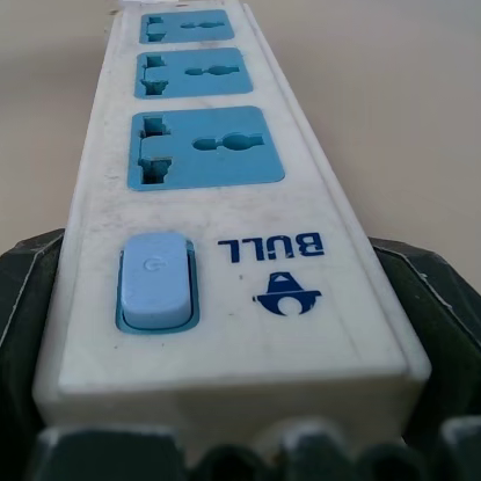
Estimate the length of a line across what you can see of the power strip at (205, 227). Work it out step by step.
True size ~ 5.8 cm
Edges: (73, 198), (380, 265)
Size in pixels = sqrt((380 - 73)**2 + (265 - 198)**2) = 314 px
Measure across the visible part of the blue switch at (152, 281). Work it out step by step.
True size ~ 1.1 cm
Edges: (119, 281), (191, 281)
Size in pixels = 191 - 119 = 72 px
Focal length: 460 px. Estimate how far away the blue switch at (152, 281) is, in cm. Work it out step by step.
Depth = focal length * true size / size in pixels = 460 * 1.1 / 72 = 7.0 cm
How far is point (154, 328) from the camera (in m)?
0.07
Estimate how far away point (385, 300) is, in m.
0.07
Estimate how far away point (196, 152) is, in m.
0.10
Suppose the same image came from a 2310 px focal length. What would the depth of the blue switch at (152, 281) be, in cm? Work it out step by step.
Depth = focal length * true size / size in pixels = 2310 * 1.1 / 72 = 35.3 cm
